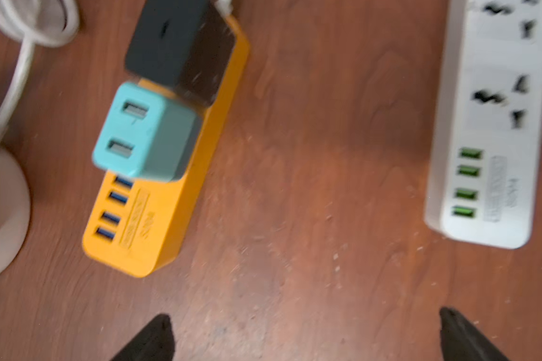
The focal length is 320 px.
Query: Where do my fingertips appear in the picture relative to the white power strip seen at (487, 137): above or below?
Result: below
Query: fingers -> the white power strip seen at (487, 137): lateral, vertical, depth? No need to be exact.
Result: right by 10cm, up by 1cm and forward by 11cm
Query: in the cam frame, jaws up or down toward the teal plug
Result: up
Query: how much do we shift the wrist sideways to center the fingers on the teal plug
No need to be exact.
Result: left by 8cm
